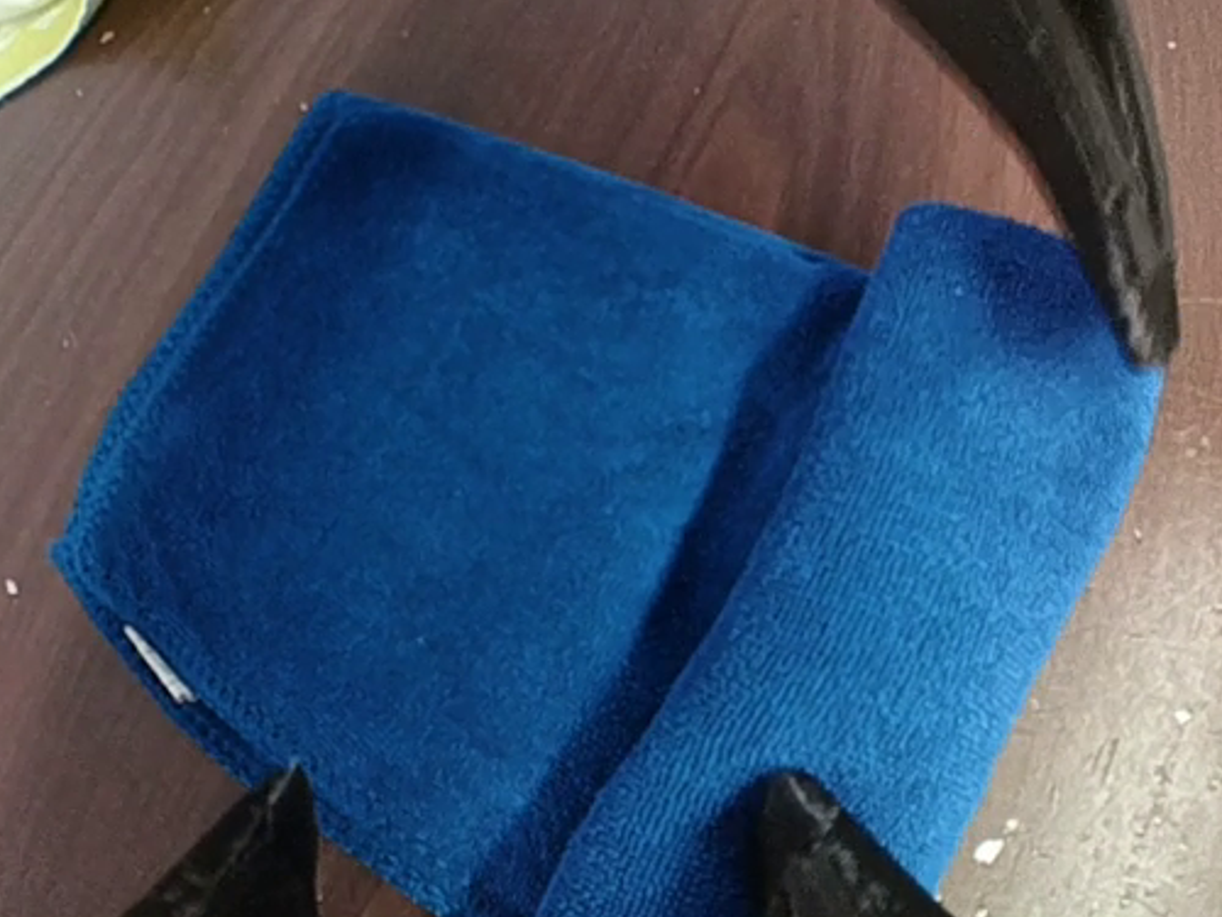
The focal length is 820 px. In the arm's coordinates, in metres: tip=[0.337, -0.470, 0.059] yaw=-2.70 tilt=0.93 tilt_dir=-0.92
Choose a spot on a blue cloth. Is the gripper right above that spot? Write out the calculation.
Blue cloth: pixel (534, 500)
Spot straight below the gripper: (592, 810)
Error right in the picture ≈ -0.011 m
Error up in the picture ≈ 0.055 m
Picture right, in the arm's axes = (cos(yaw), sin(yaw)) = (cos(-2.70), sin(-2.70)) = (-0.904, -0.427)
Picture up, in the arm's axes = (-sin(yaw), cos(yaw)) = (0.427, -0.904)
Move = error right × picture right + error up × picture up = -0.011 × (-0.904, -0.427) + 0.055 × (0.427, -0.904) = (0.033, -0.045) m
New position = tip + move = (0.337, -0.470) + (0.033, -0.045) = (0.370, -0.515) m
Distance to move = √(0.033² + (-0.045)²) = 0.056 m
Lined up (within 0.02 m)? 0.056 ≥ 0.02, so no
